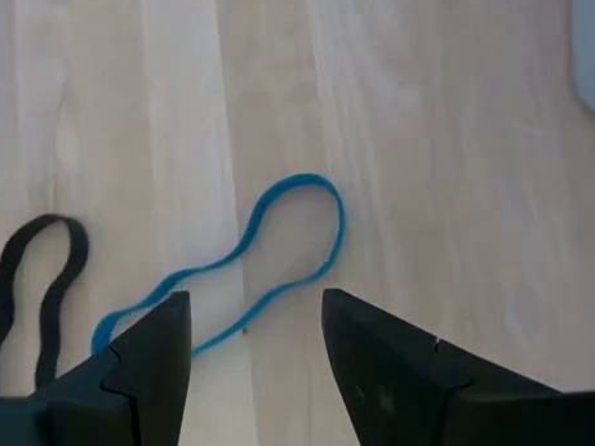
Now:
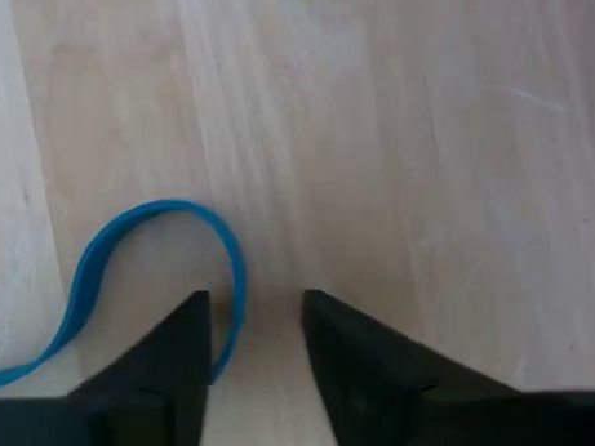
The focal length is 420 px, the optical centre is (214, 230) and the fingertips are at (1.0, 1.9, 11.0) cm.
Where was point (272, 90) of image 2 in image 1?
[367, 123]
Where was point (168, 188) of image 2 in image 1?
[305, 169]
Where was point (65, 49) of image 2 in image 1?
[252, 96]
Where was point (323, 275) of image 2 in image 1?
[390, 231]
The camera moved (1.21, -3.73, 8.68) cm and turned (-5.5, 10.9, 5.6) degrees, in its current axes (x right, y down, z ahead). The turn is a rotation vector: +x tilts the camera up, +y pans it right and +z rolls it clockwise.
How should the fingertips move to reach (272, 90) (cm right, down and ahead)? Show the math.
Same point in image 1: (367, 123)
Lens distortion: small, but the parallax is too slight for a reliable depth
Depth ≈ 10.1 cm
Right of the camera = (x − centre x) × depth / focal length = (272 − 214) × 10.1 / 420 = 1.4 cm
Down from the camera = (y − centre y) × depth / focal length = (90 − 230) × 10.1 / 420 = -3.4 cm
From the fingertips = (right, down, depth) − fingertips = (1.4, -3.4, 10.1) − (1.0, 1.9, 11.0) = (0.4, -5.3, -0.9) cm
Between the fingers? no
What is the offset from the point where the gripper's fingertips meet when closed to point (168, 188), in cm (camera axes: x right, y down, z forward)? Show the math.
Same point in image 1: (305, 169)
Lens distortion: small
With the camera's turn undone = (305, 169) rotated by (5.5, -10.9, -5.6) degrees = (216, 124)
Shift in y = 124 − 188 = -64 px
Pixels from centre = 124 − 230 = -106 px
Depth = (focal length × move down − pixels from centre × move ahead) / shift = (420 × (-3.73) − (-106) × 8.68) / (-64) = (-1566.6 − (-920.08)) / (-64) = -646.52 / (-64) = 10.1 cm
Right of the camera = (x − centre x) × depth / focal length = (168 − 214) × 10.1 / 420 = -1.1 cm
Down from the camera = (y − centre y) × depth / focal length = (188 − 230) × 10.1 / 420 = -1.0 cm
From the fingertips = (right, down, depth) − fingertips = (-1.1, -1.0, 10.1) − (1.0, 1.9, 11.0) = (-2.1, -2.9, -0.9) cm
Between the fingers? no
